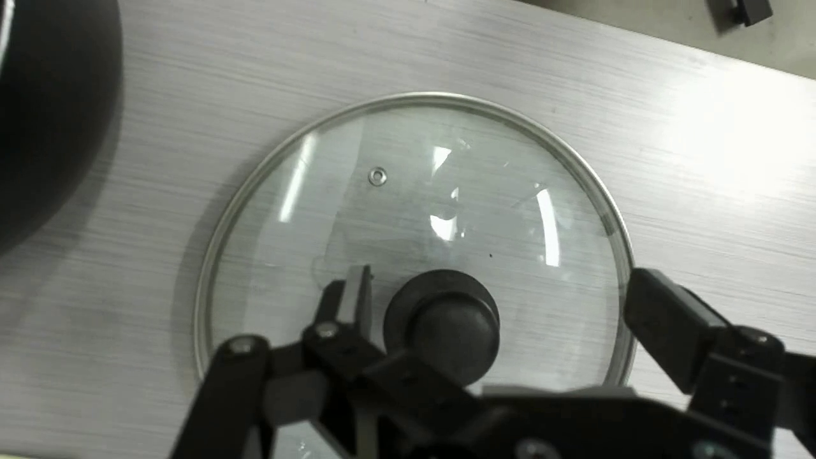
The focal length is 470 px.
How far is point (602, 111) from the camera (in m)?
0.27
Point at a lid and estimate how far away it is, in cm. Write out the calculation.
Position in the image: (426, 189)
Endpoints: (217, 226), (630, 252)
Size in the image = √((630 - 217)² + (252 - 226)²) = 414 px
True size ≈ 23.3 cm
Distance from the camera = focal length · true size / size in the image = 470 · 23.3 / 414 = 26.5 cm
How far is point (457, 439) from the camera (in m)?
0.08
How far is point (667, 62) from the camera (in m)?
0.28
